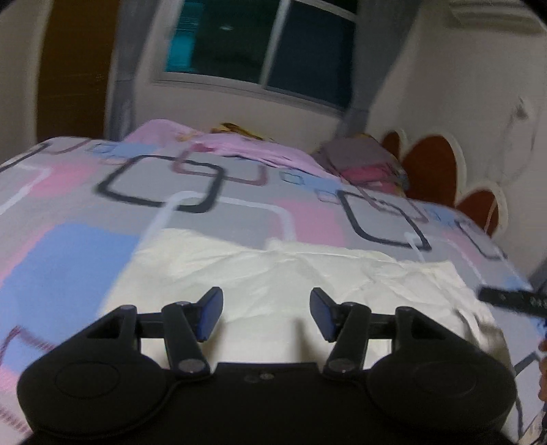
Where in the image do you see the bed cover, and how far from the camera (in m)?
(85, 192), 0.394 m

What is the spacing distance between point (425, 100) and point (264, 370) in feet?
7.33

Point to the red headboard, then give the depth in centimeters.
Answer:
[434,172], 141.6 centimeters

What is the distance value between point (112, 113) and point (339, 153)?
1.72 meters

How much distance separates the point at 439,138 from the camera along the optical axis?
135.9 cm

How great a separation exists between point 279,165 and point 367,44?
1.58 m

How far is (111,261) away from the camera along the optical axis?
0.29 meters

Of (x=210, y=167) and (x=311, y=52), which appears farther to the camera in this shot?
(x=311, y=52)

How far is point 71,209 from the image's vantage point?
0.34 metres

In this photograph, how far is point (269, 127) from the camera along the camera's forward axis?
1891mm

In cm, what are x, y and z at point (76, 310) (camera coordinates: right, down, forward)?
(-21.7, 8.7, 21.5)

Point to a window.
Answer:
[259,45]

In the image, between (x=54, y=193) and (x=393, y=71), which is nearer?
(x=54, y=193)

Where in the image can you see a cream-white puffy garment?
(274,273)

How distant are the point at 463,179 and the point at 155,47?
230.7cm

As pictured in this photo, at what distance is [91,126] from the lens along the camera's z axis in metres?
1.56

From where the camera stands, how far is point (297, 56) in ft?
5.42

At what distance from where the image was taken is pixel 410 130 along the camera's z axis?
1.72 metres

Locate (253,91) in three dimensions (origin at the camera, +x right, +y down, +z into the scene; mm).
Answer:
(-131, -1092, 1749)

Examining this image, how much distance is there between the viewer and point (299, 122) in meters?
1.91

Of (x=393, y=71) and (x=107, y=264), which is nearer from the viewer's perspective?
(x=107, y=264)
